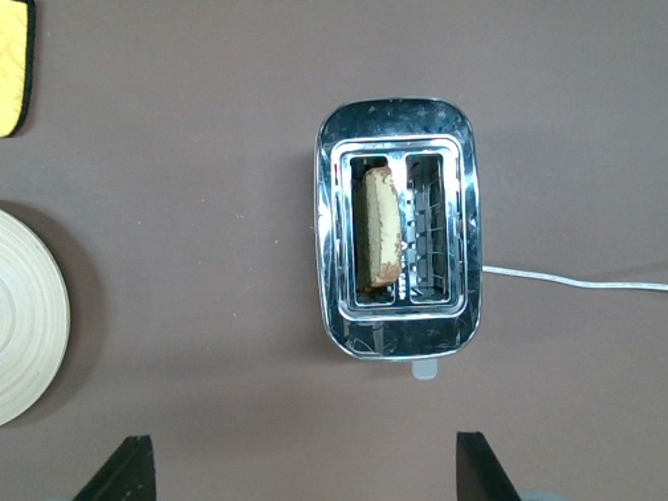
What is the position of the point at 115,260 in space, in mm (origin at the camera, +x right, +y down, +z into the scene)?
(-286, 13, 675)

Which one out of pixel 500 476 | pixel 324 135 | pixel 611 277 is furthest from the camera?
pixel 611 277

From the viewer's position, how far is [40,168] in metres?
0.678

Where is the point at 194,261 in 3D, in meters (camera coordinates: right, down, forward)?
(-0.182, 0.015, 0.670)

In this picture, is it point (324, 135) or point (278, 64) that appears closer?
point (324, 135)

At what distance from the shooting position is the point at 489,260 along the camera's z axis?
655 mm

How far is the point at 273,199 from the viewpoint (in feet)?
2.185

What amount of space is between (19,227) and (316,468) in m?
0.485

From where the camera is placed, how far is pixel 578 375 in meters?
0.652

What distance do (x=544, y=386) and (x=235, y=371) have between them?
15.76 inches

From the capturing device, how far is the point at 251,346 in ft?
2.190

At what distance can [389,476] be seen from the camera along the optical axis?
0.662 meters

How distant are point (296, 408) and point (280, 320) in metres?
0.118

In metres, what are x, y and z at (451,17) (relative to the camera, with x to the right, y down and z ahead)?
(0.151, -0.299, 0.657)

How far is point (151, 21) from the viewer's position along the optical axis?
67.2cm

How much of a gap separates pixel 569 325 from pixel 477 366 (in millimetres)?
128

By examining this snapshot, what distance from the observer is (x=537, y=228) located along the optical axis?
2.141 feet

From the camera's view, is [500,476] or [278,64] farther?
[278,64]

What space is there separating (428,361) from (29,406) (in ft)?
1.659

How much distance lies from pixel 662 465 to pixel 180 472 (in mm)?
627

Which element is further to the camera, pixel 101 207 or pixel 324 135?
pixel 101 207

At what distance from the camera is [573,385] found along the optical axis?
652 millimetres

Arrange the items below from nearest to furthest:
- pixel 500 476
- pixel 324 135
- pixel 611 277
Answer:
pixel 500 476, pixel 324 135, pixel 611 277
